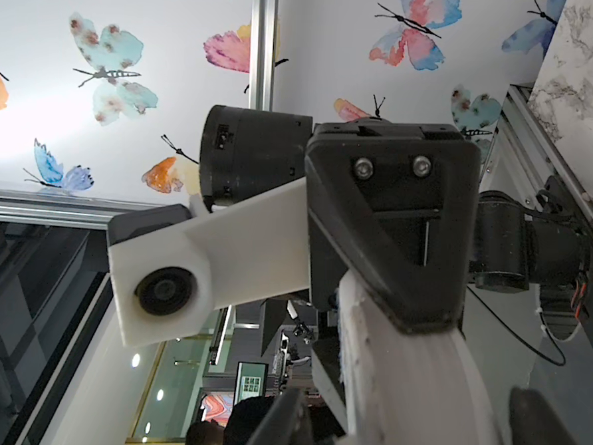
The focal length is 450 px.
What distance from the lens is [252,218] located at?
19.5cm

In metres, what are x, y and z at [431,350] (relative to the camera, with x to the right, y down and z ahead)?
(0.031, 0.027, 0.100)

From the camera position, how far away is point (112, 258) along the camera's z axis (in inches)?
7.00

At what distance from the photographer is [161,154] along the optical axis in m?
0.78

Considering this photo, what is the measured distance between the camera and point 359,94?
2.261 feet

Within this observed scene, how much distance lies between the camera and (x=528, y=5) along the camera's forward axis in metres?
0.57

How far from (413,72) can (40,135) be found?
0.58 metres

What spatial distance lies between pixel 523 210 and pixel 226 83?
471 mm

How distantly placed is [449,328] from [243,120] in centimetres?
18.6

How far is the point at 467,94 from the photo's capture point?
26.15 inches

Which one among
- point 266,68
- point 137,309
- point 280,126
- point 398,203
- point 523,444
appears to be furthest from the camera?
point 266,68

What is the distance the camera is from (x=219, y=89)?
2.336 ft

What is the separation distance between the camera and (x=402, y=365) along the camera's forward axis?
0.320 ft

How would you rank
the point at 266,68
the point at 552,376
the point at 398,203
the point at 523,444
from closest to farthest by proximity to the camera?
the point at 523,444 → the point at 398,203 → the point at 552,376 → the point at 266,68

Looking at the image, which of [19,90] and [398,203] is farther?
[19,90]

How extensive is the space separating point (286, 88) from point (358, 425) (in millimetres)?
647

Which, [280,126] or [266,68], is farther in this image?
[266,68]

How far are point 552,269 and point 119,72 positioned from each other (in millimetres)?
643

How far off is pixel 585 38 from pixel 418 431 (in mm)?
534

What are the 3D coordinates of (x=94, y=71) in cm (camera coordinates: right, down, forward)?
(-28.2, -21.0, 71.8)

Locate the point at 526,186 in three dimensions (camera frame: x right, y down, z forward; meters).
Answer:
(0.323, -0.045, 0.571)

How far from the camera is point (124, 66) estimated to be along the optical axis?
0.71 meters

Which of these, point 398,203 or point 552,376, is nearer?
point 398,203
